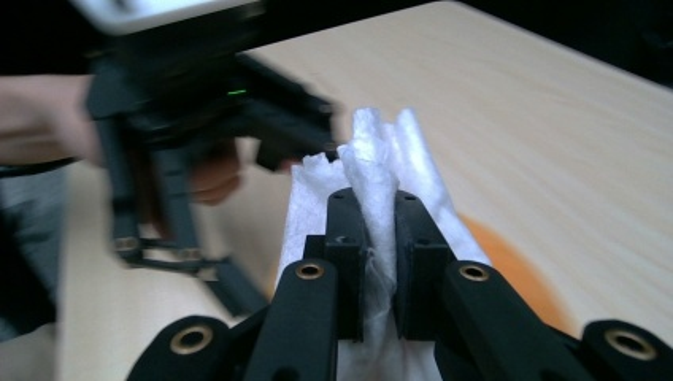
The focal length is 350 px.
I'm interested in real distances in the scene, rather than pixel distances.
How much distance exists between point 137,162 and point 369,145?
100mm

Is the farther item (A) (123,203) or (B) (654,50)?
(B) (654,50)

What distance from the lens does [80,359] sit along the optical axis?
21.0cm

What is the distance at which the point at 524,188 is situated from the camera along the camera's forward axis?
287 mm

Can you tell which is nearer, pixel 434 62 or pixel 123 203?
pixel 123 203

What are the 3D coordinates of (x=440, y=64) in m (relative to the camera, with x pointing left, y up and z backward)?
(-0.135, 0.164, -0.441)

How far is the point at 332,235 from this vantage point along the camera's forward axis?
7.8cm

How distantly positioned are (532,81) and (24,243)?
4.925 ft

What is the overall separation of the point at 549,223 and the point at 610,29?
4.803ft

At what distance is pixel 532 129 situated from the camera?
34.1cm

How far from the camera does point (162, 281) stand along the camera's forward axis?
245 mm

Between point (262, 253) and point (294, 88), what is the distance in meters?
0.136

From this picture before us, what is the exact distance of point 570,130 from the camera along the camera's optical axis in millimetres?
337

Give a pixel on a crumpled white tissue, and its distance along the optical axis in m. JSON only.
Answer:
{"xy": [373, 170], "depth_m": 0.100}

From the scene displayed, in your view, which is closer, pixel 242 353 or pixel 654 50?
pixel 242 353

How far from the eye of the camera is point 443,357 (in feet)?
0.234

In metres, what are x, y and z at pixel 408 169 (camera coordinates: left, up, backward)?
(-0.028, 0.009, -0.133)

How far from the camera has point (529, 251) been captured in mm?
246
